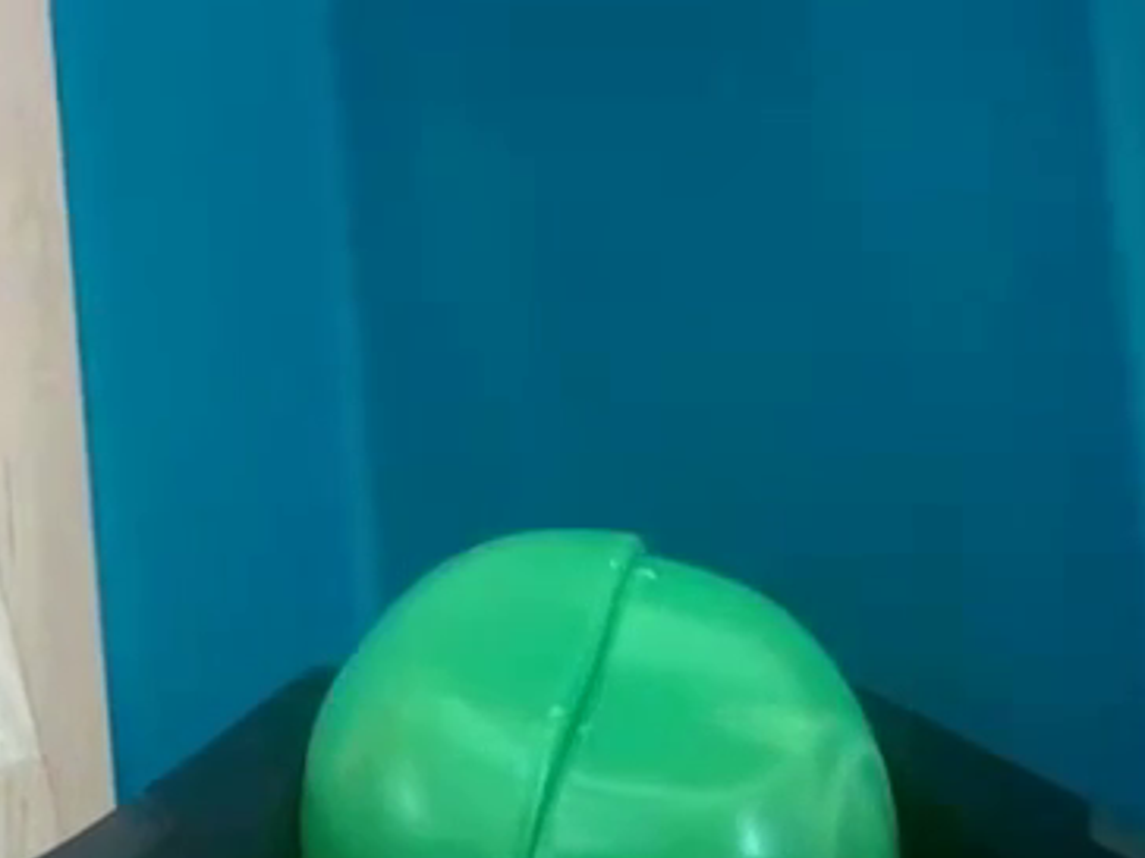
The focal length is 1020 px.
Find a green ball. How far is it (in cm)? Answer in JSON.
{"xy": [602, 847], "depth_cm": 7.0}
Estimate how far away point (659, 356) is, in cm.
15.0
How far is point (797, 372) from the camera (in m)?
0.147
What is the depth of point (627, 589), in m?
0.082
